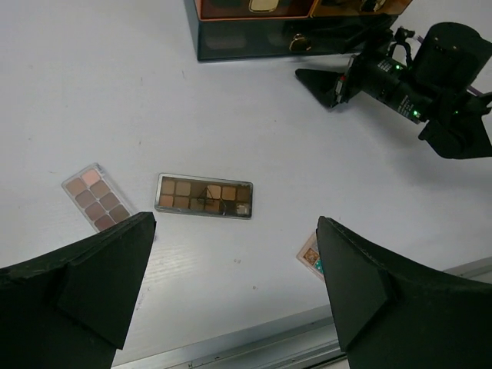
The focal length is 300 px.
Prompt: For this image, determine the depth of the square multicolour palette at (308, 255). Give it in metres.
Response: Approx. 0.413 m

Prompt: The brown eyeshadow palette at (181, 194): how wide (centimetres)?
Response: Approx. 5.1 cm

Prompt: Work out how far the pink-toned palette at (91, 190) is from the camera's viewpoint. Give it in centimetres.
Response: Approx. 38.6 cm

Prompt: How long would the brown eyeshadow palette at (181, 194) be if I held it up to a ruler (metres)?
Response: Approx. 0.128 m

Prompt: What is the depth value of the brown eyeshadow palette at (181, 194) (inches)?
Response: Approx. 15.9 in

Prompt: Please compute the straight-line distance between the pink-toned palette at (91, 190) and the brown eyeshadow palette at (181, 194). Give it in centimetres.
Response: Approx. 11.5 cm

